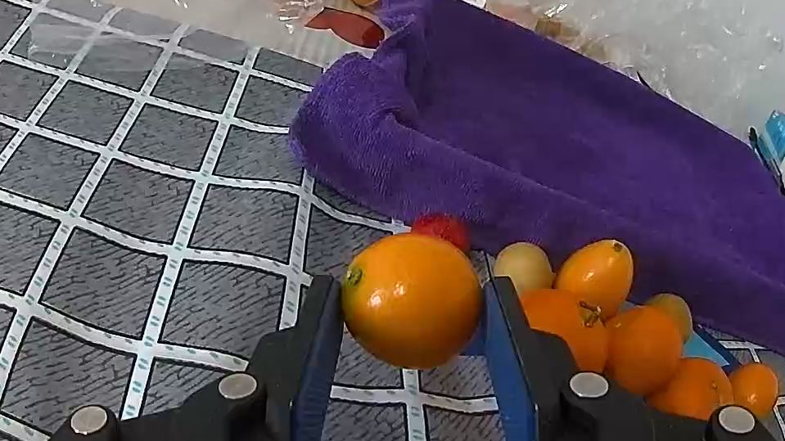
Query: Relative to the yellow-green fruit at (525, 264), does the orange at (412, 297) belong to the background or the foreground of the shot?
Result: the foreground
Query: Suppose a laser rangefinder on the camera measures both. Which reflection returns later, the yellow-green fruit at (525, 264) or the orange at (412, 297)?
Result: the yellow-green fruit
